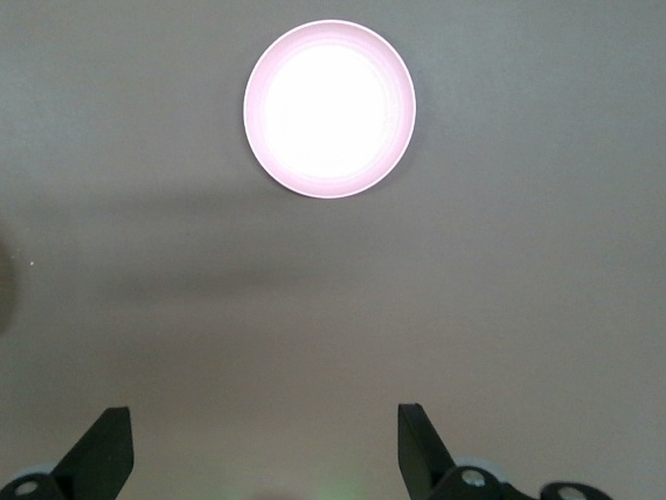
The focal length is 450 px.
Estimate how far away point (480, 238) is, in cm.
56.8
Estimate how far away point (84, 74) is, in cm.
53.7
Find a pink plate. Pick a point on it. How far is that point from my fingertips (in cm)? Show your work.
Where the fingertips would meet: pixel (265, 413), depth ≈ 16.4 cm
Pink plate: pixel (331, 109), depth ≈ 53.0 cm
Ahead = object depth - fingertip depth = 53.0 - 16.4 = 36.6 cm
Right of the fingertips ≈ 5.3 cm
Down from the fingertips ≈ -22.3 cm
Distance = √(ahead² + right² + down²) = √(36.6² + 5.3² + (-22.3)²) = 43.2 cm
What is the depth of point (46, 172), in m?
0.570
